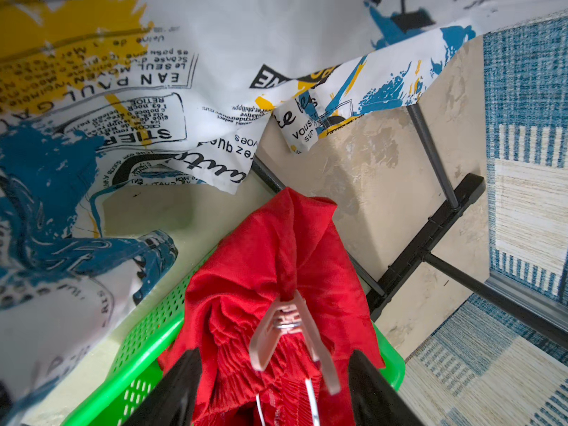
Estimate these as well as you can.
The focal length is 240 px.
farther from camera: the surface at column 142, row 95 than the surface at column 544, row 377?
Nope
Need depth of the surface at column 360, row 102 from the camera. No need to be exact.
The surface at column 360, row 102 lies at roughly 0.24 metres from the camera.
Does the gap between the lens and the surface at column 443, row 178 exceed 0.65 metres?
Nope
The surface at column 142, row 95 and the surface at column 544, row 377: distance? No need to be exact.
The vector from the surface at column 142, row 95 to the surface at column 544, row 377 has a length of 0.80 metres.
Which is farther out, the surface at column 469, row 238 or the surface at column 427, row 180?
As for the surface at column 469, row 238 and the surface at column 427, row 180, the farther away is the surface at column 469, row 238.
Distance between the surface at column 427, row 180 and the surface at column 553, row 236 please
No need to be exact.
The actual distance between the surface at column 427, row 180 and the surface at column 553, row 236 is close to 0.32 metres.
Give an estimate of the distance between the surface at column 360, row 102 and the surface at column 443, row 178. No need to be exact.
A straight line from the surface at column 360, row 102 to the surface at column 443, row 178 would be 0.22 metres long.
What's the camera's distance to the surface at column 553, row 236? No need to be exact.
The z-distance from the camera to the surface at column 553, row 236 is 0.47 metres.
